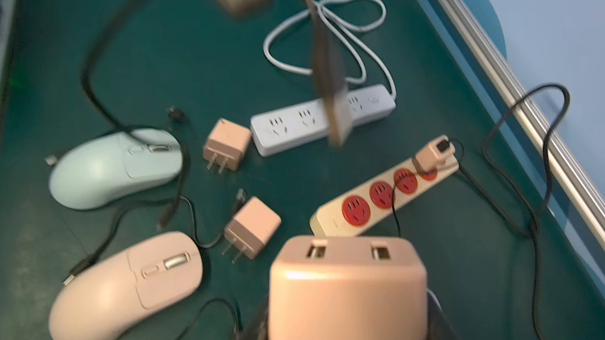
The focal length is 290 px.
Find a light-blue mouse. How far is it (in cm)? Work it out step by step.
Pixel: (115, 169)
Opposite edges: (103, 135), (125, 196)
Size in pixels = √((125 - 103)² + (196 - 135)²) = 65 px
True size ≈ 6.3 cm
Distance from the camera = focal length × true size / size in pixels = 290 × 6.3 / 65 = 28.1 cm
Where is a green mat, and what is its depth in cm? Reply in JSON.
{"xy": [480, 287], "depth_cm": 41.2}
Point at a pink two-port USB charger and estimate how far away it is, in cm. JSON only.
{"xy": [349, 292], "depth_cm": 7.1}
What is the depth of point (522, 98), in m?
0.537
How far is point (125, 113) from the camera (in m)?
0.352
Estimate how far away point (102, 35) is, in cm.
39.5
